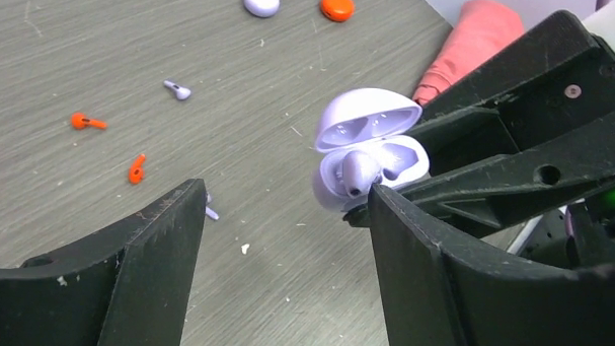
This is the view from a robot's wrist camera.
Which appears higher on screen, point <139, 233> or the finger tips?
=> the finger tips
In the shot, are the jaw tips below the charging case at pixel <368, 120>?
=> yes
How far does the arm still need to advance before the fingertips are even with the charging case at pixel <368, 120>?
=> 2.1 centimeters
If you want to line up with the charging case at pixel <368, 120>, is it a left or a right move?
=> right
